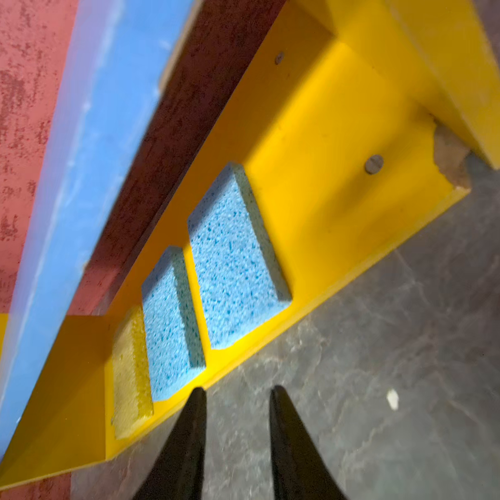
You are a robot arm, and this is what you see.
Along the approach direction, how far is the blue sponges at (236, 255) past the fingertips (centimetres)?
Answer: about 11.4 centimetres
